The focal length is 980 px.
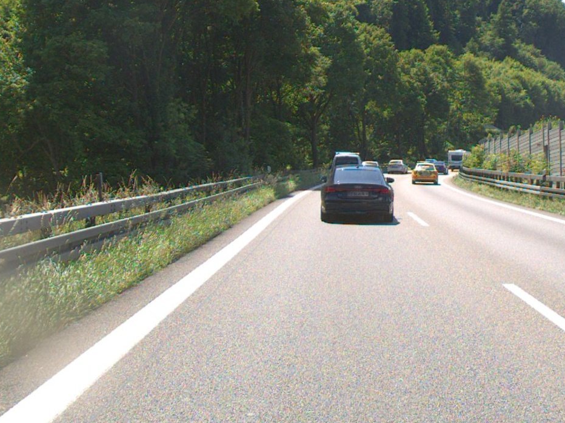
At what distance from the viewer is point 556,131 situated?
43235 millimetres

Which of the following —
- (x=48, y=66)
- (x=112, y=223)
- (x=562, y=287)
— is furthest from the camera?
(x=48, y=66)

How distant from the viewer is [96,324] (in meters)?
9.28

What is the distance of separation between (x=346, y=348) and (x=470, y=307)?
8.90 feet

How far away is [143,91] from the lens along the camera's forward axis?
54921 mm

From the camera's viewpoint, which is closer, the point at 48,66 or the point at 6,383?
the point at 6,383

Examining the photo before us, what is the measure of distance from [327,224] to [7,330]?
52.6 feet

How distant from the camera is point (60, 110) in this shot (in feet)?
137

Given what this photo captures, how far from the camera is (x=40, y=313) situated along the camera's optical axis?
841 centimetres

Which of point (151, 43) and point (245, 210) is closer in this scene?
point (245, 210)

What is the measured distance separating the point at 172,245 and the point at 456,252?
16.2 ft

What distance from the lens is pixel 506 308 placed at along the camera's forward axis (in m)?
10.3

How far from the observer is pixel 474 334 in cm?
866

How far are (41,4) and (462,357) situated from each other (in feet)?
121

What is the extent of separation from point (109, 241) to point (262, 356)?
5.64 metres

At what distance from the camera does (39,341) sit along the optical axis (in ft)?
27.5

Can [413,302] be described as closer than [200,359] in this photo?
No

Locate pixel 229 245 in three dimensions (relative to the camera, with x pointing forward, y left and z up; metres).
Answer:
(17.47, 0.92, -0.58)

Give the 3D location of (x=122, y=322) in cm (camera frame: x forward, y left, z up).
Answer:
(926, 146, -97)

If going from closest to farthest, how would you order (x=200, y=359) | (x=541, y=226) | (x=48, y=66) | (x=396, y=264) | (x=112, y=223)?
1. (x=200, y=359)
2. (x=112, y=223)
3. (x=396, y=264)
4. (x=541, y=226)
5. (x=48, y=66)

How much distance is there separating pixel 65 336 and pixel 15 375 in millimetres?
1580

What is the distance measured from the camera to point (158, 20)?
45.6 meters

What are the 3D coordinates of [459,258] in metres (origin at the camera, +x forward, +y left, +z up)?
(15.59, -2.84, -0.73)
